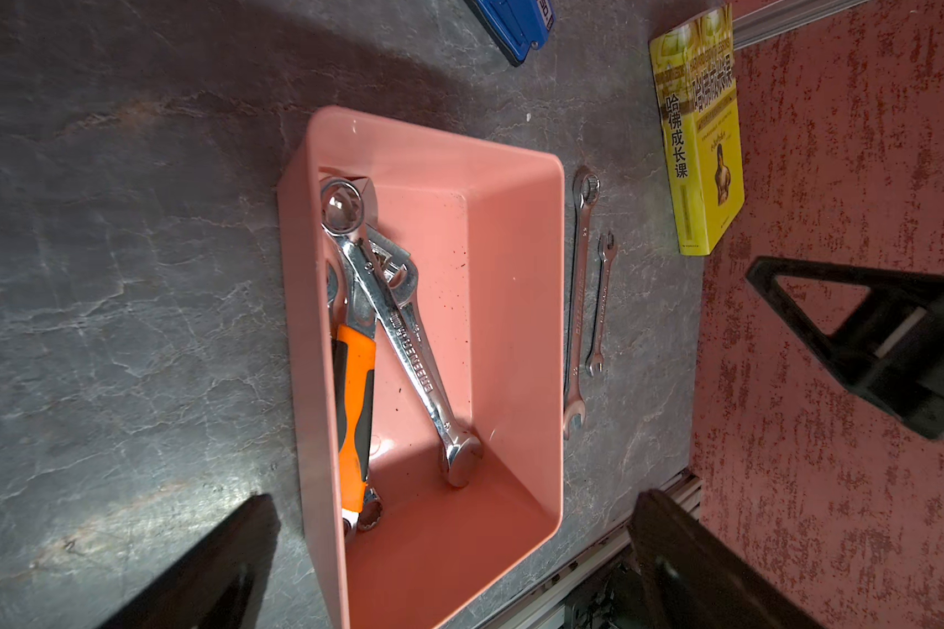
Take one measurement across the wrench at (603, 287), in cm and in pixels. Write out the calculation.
Physical size ≈ 15.8 cm
Endpoints: (594, 375), (609, 231)
Size in the image = √((609 − 594)² + (375 − 231)²) = 145 px
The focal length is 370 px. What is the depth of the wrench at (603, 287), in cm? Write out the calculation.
Distance from the camera = focal length × physical size ÷ size in the image = 370 × 15.8 ÷ 145 = 40.3 cm
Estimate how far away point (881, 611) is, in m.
0.52
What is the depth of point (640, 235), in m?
0.48
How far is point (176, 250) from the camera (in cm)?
18.3
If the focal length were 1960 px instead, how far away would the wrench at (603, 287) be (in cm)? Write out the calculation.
Distance from the camera = focal length × physical size ÷ size in the image = 1960 × 15.8 ÷ 145 = 213.6 cm
